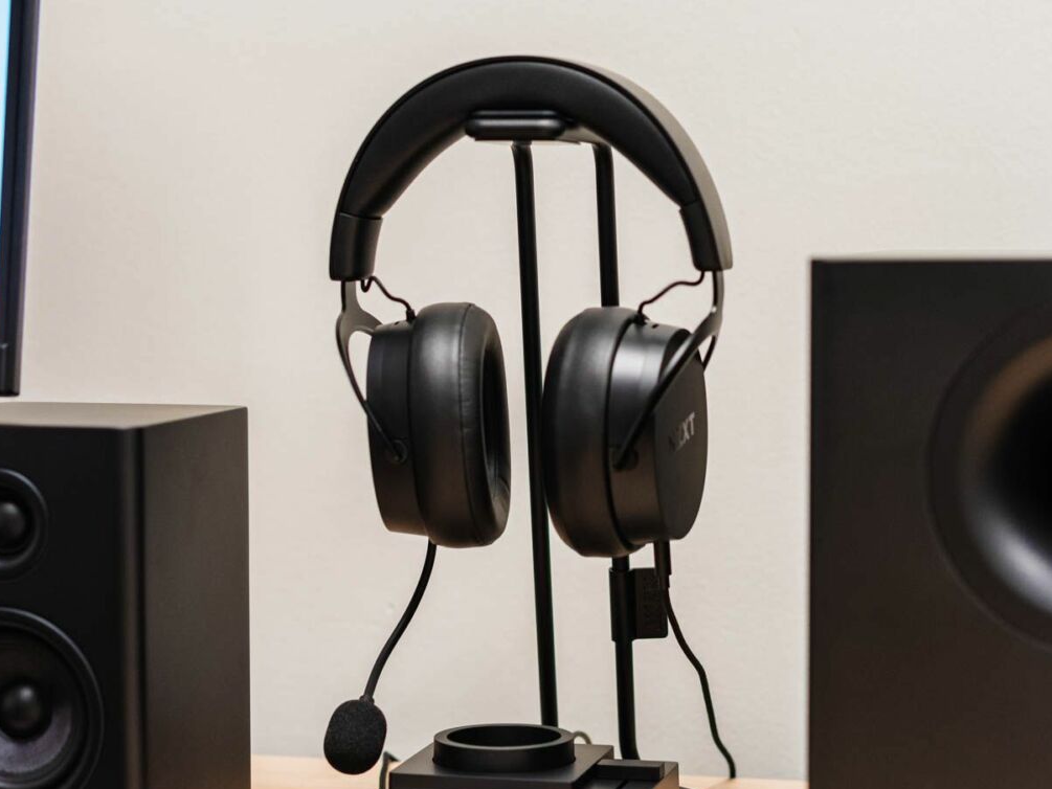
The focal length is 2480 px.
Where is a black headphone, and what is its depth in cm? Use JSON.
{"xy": [588, 369], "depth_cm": 93.7}
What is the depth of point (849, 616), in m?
0.823
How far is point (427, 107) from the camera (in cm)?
98.0
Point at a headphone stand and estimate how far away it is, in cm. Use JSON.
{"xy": [628, 622], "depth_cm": 104.6}
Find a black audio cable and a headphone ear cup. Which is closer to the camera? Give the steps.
Black audio cable: pixel (689, 652), depth ~ 110.2 cm
Headphone ear cup: pixel (459, 426), depth ~ 95.2 cm
Compare the depths: 95.2 < 110.2
Closer to the camera: headphone ear cup
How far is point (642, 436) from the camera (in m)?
0.936
